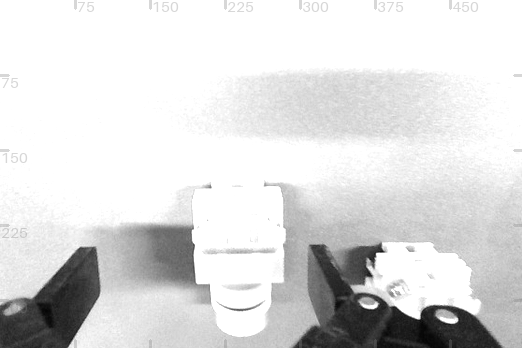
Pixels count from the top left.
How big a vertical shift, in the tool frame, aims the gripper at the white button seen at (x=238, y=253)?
up 0.016 m

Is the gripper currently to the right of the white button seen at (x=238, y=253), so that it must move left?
no

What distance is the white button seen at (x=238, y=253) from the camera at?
0.145 m

